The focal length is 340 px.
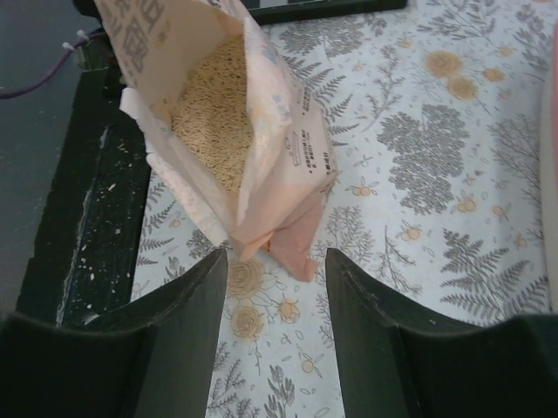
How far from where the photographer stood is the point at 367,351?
0.080 metres

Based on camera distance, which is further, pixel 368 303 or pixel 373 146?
pixel 373 146

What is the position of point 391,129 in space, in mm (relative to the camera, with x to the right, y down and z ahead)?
(119, -89, 362)

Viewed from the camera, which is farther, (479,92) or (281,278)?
(479,92)

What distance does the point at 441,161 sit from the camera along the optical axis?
33.9 centimetres

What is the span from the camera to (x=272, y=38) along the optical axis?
0.445 meters

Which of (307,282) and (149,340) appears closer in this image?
(149,340)

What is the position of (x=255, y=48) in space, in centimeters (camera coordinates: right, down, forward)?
(-1.1, -7.9, 16.3)

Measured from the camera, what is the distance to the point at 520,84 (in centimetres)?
36.2

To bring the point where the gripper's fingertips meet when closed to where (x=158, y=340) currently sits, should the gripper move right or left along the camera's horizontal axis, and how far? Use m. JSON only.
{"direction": "left", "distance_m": 0.022}

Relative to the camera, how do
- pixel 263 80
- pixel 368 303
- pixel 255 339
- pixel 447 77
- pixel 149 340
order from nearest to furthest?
pixel 149 340, pixel 368 303, pixel 263 80, pixel 255 339, pixel 447 77

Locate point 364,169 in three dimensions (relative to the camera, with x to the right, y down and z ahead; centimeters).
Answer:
(8.7, -4.4, 34.8)

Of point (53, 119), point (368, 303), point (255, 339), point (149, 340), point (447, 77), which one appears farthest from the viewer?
point (53, 119)

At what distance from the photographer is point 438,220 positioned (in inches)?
12.41

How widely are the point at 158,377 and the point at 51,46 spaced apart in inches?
24.25

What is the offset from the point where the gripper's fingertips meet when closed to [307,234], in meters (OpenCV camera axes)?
(0.027, 0.001, 0.166)

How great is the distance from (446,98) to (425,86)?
0.091 ft

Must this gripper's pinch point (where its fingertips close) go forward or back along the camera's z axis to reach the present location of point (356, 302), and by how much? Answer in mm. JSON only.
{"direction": "back", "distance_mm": 58}

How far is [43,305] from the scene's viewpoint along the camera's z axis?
0.338 m

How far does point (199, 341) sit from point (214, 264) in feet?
0.097

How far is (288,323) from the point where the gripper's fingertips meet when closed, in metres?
0.168

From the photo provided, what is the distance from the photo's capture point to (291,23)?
451 millimetres

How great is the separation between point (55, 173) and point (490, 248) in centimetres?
47.3

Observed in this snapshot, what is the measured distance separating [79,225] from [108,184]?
55 millimetres

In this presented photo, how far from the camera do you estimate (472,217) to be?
31.1 cm

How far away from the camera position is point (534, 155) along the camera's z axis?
327 mm

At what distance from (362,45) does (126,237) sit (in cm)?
35.4
